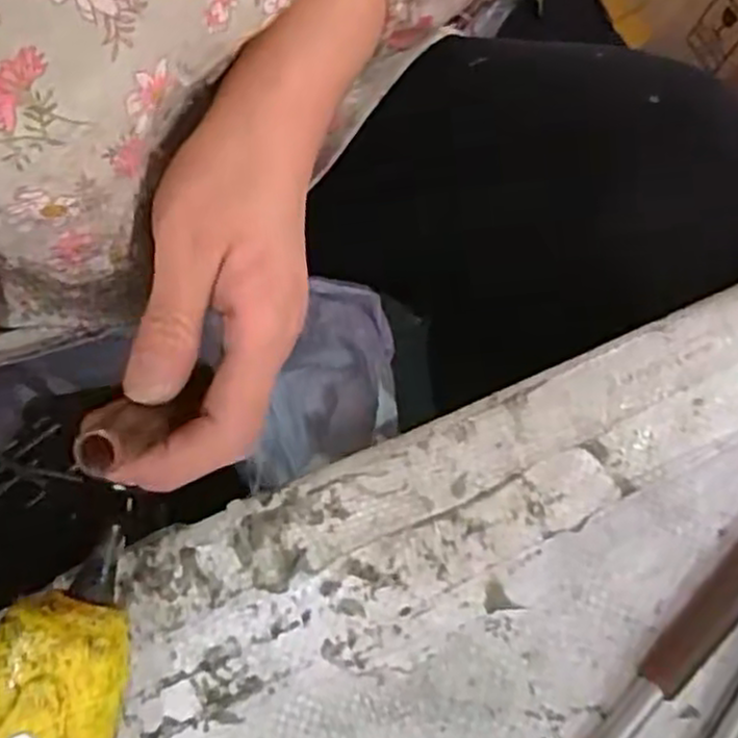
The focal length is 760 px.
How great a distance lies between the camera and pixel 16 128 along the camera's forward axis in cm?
16.8

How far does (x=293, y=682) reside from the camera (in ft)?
0.850

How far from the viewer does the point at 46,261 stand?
0.213 metres

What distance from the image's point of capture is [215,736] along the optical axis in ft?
0.826

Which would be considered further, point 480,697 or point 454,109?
point 454,109

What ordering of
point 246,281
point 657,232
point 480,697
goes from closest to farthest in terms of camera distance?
1. point 246,281
2. point 480,697
3. point 657,232

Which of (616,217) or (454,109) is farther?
(454,109)

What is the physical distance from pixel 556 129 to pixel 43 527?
488mm

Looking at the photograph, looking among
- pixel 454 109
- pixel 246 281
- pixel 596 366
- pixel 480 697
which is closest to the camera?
pixel 246 281

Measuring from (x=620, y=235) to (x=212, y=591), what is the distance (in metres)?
0.245

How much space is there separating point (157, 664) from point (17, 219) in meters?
0.148

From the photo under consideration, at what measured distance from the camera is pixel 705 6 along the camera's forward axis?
24.98 inches

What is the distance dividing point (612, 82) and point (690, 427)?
0.529ft

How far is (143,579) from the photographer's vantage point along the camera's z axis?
254mm

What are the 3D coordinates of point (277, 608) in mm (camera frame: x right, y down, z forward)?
(-32, 77, 261)

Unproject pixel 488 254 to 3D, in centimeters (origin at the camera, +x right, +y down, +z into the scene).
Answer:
(6.3, -6.5, 42.3)

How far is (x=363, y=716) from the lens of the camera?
0.863 feet

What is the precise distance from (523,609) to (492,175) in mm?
228

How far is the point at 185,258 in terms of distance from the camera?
22.1 cm

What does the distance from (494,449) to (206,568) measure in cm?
11.1

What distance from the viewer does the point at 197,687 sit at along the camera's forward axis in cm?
25.1

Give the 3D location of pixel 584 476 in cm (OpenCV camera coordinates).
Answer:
(7.5, 3.6, 29.3)

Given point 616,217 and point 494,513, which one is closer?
point 494,513
